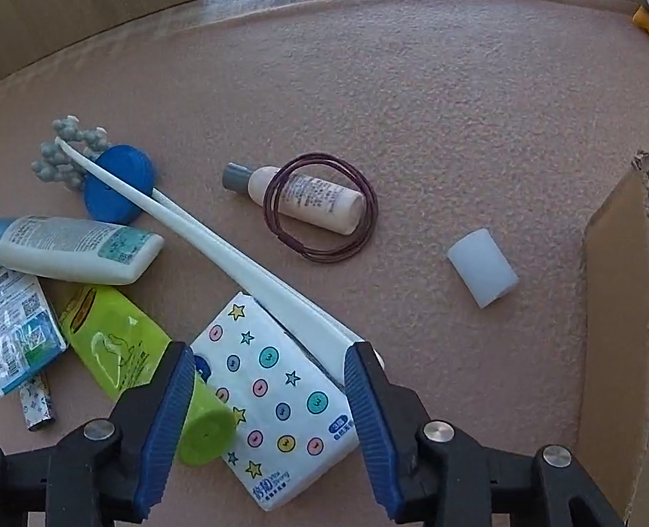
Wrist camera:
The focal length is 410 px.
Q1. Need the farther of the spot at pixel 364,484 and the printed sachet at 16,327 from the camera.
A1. The printed sachet at 16,327

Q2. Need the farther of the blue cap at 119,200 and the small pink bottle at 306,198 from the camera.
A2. The blue cap

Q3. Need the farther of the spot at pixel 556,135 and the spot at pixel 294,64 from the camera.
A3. The spot at pixel 294,64

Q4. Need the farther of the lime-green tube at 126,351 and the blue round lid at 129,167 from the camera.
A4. The blue round lid

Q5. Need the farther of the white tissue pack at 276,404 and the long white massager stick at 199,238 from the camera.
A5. The long white massager stick

